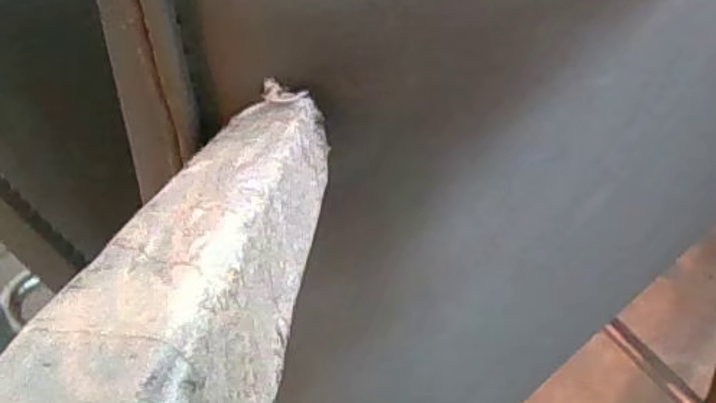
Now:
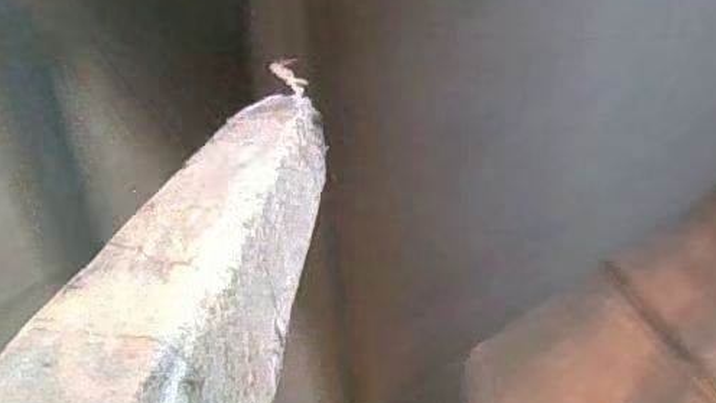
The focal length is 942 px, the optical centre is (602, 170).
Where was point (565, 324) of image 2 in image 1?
hidden
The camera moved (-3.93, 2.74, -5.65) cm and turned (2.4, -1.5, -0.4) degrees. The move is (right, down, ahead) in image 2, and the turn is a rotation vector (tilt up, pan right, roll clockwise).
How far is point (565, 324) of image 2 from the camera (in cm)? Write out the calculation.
Same point in image 1: hidden, so can't triangulate
Depth ≈ 100.0 cm
